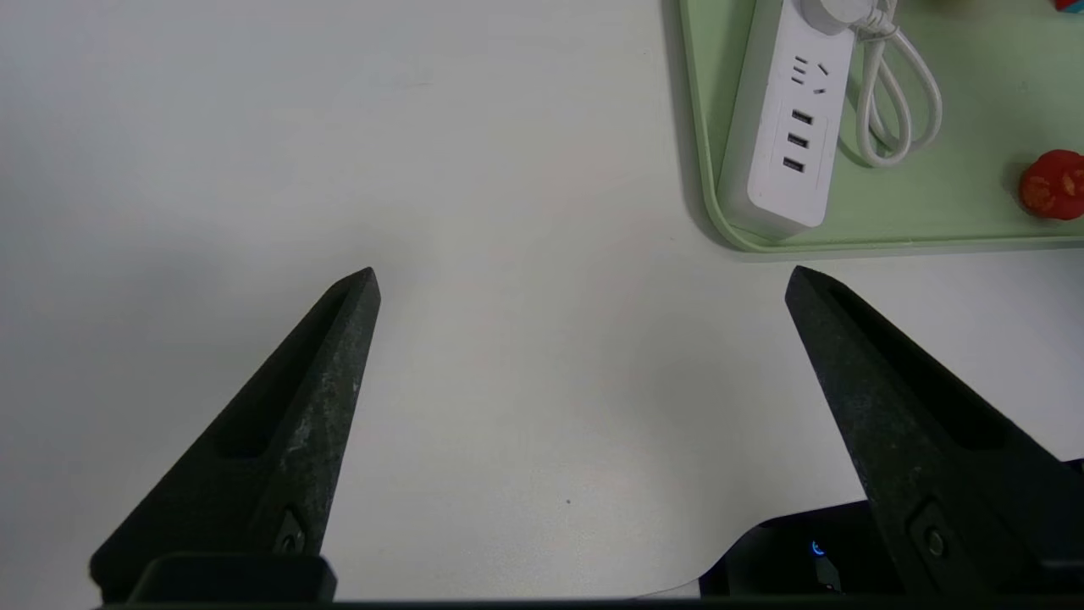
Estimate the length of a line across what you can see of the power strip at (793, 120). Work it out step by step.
True size ~ 5.6 cm
Edges: (734, 110), (838, 128)
Apparent size = sqrt((838 - 734)**2 + (128 - 110)**2) = 106 px
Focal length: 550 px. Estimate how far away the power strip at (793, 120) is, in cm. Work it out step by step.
Distance from the camera = focal length * true size / apparent size = 550 * 5.6 / 106 = 29.1 cm
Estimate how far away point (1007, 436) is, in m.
0.077
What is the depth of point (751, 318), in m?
0.306
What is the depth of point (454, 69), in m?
0.281
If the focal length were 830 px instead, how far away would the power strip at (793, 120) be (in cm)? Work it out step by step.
Distance from the camera = focal length * true size / apparent size = 830 * 5.6 / 106 = 43.8 cm
